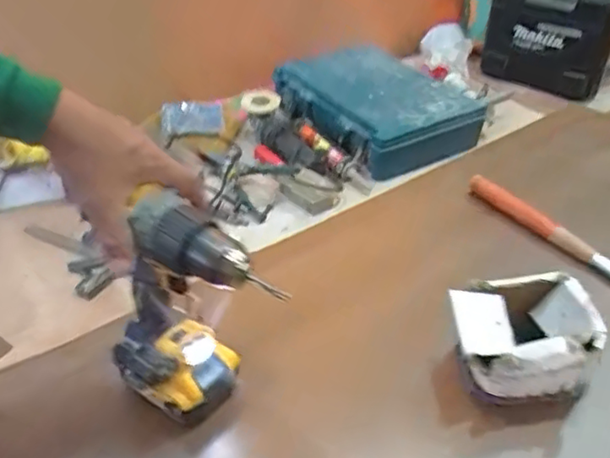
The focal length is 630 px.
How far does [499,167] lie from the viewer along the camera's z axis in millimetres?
1154

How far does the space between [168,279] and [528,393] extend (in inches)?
14.80

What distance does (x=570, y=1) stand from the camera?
153.5 centimetres

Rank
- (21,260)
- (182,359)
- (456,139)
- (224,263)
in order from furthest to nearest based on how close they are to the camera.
(456,139) → (21,260) → (182,359) → (224,263)

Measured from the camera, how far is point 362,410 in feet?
2.19

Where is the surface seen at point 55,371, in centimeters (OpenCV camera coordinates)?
(-26.7, 15.2, 67.7)

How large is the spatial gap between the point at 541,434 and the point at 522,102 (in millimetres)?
1362

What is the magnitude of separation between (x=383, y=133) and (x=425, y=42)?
0.69 metres

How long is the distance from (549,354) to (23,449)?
520 millimetres

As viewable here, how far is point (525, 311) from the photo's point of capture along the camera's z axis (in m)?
0.71

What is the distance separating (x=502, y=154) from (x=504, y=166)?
0.03 metres

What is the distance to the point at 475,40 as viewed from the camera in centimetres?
184.7

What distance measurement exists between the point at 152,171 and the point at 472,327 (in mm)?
349

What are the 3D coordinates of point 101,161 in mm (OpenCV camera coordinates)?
(-162, -54, 504)

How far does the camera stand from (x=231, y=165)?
1430mm

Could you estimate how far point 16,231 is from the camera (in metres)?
1.26

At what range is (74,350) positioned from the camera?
0.69 meters

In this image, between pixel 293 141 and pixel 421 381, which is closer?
pixel 421 381

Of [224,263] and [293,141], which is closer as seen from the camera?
[224,263]

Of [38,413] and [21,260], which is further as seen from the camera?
[21,260]

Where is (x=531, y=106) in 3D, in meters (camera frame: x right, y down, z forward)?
(0.654, -0.352, 1.789)

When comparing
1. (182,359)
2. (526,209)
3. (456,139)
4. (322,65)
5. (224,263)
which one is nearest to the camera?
(224,263)

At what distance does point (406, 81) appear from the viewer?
158.6 centimetres
